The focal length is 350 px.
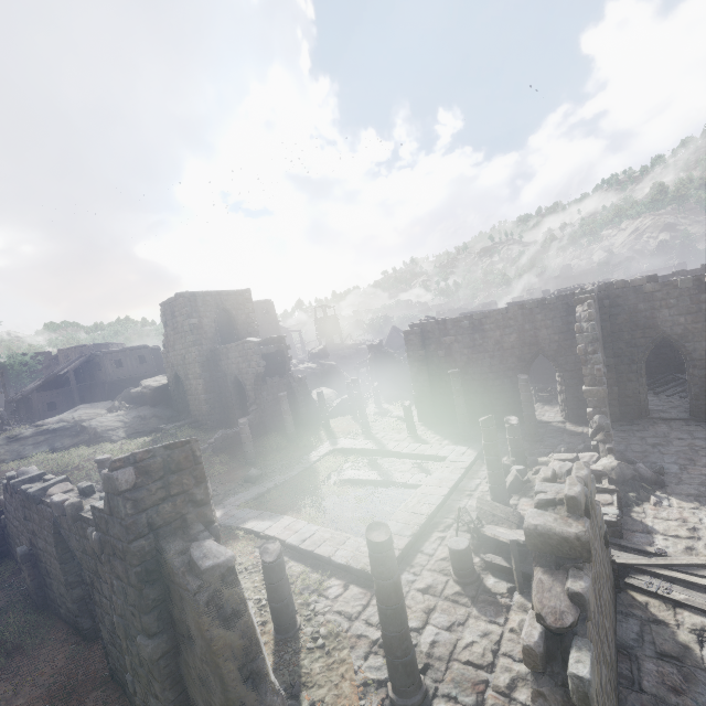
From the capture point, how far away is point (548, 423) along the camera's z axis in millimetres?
19859

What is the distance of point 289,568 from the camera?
36.6 feet

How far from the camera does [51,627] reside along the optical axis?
9945 mm

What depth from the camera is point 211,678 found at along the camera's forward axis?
4.70m

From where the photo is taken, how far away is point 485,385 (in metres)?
21.6

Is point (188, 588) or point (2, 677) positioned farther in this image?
point (2, 677)

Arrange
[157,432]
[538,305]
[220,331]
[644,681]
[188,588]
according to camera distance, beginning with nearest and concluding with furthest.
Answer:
[188,588]
[644,681]
[538,305]
[157,432]
[220,331]

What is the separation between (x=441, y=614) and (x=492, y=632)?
1.20m

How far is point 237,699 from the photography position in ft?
15.3

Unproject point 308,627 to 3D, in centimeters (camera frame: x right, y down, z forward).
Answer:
(-113, 691, 890)

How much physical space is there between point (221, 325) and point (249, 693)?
3215 cm

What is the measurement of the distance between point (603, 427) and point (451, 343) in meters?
10.2

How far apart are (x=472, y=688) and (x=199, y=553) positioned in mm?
5957

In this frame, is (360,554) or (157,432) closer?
(360,554)

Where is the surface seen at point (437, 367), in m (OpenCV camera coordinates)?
(5.56, 0.98, 23.25)

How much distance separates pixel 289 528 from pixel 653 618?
1034 cm

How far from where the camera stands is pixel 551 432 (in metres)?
18.3

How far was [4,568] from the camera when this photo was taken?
42.3 ft

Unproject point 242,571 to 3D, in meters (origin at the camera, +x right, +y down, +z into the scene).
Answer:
(-3.60, 7.10, 11.45)

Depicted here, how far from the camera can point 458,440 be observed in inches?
782

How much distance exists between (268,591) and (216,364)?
68.6 ft

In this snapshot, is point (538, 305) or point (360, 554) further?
point (538, 305)

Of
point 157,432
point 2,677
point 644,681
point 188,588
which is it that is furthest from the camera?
point 157,432
